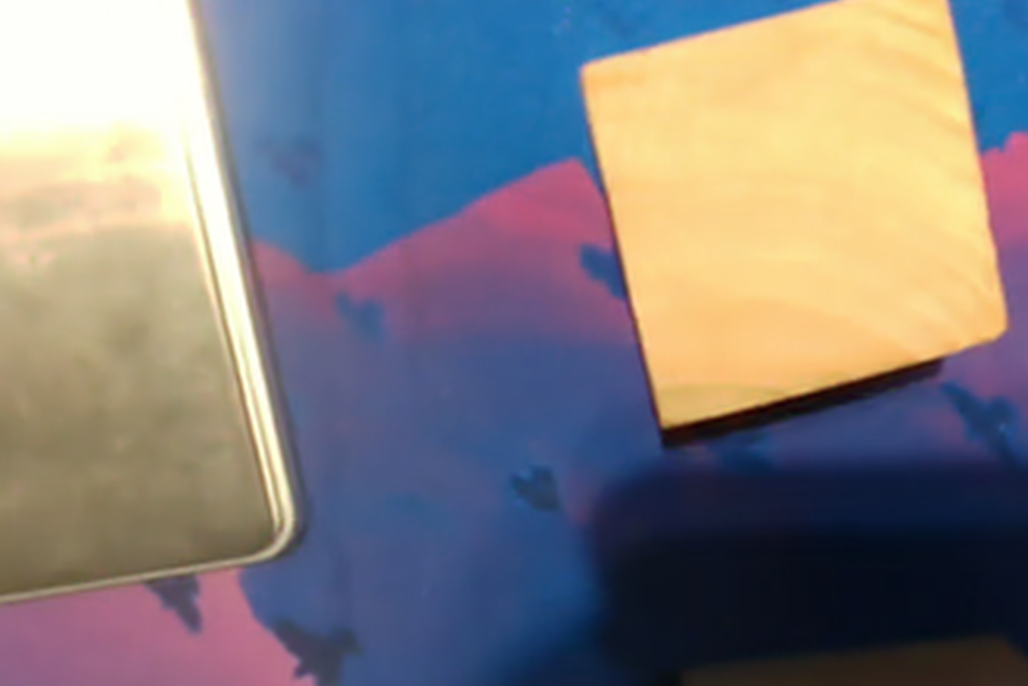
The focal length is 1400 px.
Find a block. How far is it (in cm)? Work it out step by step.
Position in the image: (780, 126)
Edges: (620, 248), (976, 159)
Apparent size = √((976 - 620)² + (248 - 159)²) = 367 px
True size ≈ 4.8 cm
Depth = focal length · true size / apparent size = 1400 · 4.8 / 367 = 18.3 cm
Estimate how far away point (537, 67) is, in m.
0.227
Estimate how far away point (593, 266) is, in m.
0.235
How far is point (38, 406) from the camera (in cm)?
22.1
